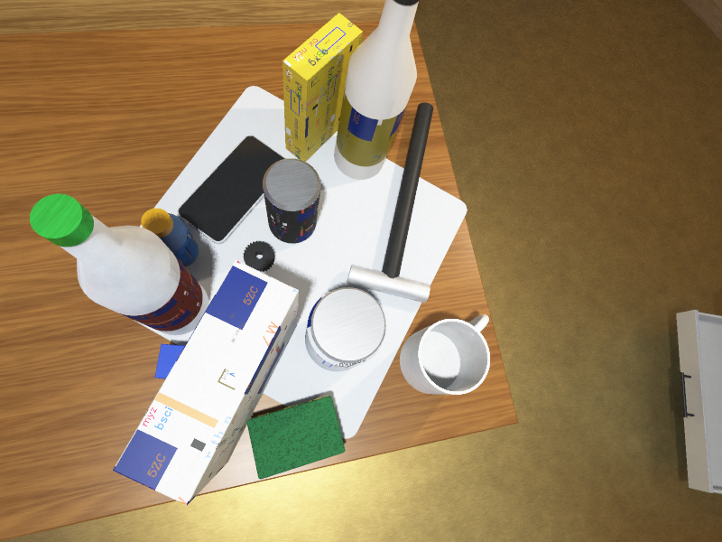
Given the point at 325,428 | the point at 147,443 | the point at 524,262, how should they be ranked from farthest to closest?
the point at 524,262, the point at 325,428, the point at 147,443

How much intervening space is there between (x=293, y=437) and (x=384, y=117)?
38.3cm

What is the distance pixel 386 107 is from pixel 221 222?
0.877 ft

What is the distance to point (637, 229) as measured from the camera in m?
1.758

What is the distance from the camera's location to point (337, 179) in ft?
2.104

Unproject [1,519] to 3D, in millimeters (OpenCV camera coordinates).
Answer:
(-391, 271, 476)

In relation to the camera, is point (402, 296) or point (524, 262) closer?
point (402, 296)

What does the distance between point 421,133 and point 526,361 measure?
45.12 inches

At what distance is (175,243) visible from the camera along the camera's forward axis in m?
0.503

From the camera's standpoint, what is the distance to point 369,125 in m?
0.515

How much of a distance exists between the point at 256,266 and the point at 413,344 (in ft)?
0.743

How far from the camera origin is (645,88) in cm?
196.2

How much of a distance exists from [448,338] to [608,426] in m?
1.271

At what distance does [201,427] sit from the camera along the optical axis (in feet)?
1.109

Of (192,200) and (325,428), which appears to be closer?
(325,428)

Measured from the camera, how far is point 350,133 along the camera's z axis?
547 mm

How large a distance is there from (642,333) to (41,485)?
5.970 feet

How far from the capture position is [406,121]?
68.5cm

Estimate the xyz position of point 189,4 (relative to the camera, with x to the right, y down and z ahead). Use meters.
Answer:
(-0.293, -0.455, 0.749)

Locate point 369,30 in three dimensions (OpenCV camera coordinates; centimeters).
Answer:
(1.4, -39.6, 72.1)

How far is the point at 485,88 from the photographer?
1.833 m

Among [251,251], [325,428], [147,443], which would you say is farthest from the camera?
[251,251]
